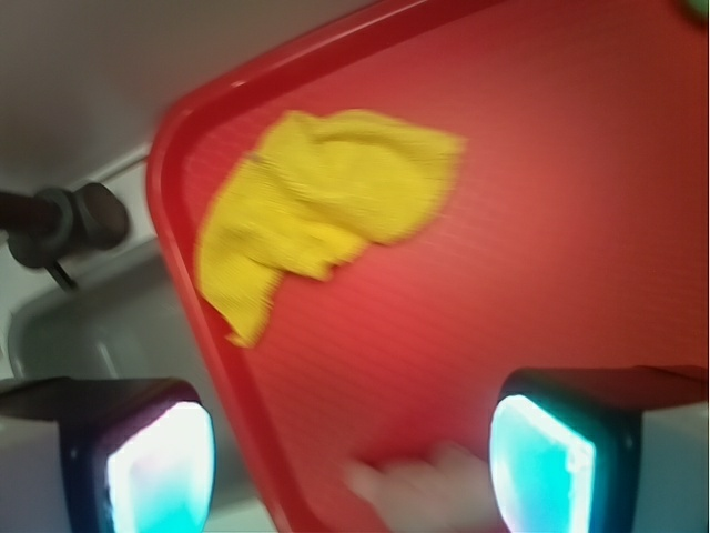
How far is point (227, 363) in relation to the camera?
8.24 inches

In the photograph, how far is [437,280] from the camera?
7.95 inches

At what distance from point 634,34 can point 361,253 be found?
0.196 m

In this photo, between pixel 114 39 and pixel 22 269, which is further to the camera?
pixel 22 269

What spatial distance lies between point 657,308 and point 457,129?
0.476 ft

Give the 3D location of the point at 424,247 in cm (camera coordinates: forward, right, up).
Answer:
(20.3, 4.8, 1.4)

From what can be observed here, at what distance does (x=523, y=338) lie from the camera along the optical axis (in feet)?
0.642

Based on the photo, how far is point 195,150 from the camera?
0.225 m

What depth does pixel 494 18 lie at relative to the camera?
19.3 centimetres

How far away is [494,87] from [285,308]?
0.170m

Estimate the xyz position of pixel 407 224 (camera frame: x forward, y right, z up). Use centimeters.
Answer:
(19.3, 3.7, 2.5)

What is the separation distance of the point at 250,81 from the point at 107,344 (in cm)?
19.7

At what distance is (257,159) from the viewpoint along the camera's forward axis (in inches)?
7.49

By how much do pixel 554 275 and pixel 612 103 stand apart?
0.323 ft

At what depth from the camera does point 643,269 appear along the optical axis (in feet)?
0.603

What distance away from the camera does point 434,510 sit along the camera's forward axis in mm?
174

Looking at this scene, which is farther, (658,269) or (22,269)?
(22,269)

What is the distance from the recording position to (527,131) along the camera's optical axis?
0.192 m

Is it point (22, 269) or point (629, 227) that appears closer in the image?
point (629, 227)

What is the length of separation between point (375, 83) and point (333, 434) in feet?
0.673

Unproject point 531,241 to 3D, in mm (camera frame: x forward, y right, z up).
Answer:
(193, 104, 16)
